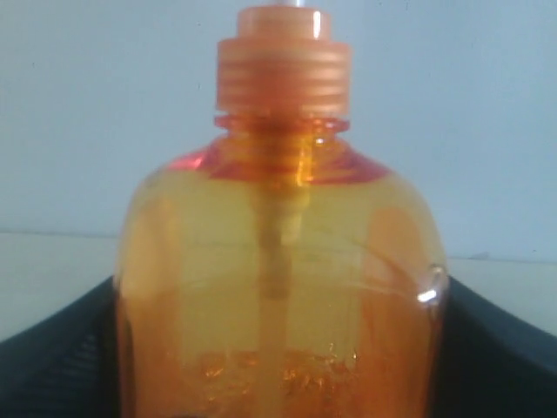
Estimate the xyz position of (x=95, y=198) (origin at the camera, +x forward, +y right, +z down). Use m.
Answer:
(0.480, -0.202, 0.010)

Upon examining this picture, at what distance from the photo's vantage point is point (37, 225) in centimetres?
49.7

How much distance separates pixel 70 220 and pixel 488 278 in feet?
1.56

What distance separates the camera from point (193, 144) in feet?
1.47

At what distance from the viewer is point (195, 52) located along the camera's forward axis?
0.41 metres

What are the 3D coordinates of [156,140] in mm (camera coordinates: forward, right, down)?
(448, -126, -51)

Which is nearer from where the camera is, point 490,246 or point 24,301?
point 24,301

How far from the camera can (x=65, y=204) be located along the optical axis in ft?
1.59

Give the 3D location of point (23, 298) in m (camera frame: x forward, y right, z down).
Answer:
(0.392, -0.229, 0.098)

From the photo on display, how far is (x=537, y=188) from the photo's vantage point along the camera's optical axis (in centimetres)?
45.8

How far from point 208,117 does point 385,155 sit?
0.19m

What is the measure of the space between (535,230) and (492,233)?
0.05m

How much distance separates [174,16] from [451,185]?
32.6 cm

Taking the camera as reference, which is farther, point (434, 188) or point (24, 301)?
point (434, 188)

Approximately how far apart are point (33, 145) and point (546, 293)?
1.855 ft

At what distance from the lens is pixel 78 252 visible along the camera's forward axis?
46.8 centimetres

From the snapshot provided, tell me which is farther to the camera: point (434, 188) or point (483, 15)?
point (434, 188)

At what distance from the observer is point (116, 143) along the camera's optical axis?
450 millimetres

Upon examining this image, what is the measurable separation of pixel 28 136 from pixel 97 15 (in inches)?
5.92

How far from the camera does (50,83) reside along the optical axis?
42.5 centimetres

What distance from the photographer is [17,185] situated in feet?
1.56
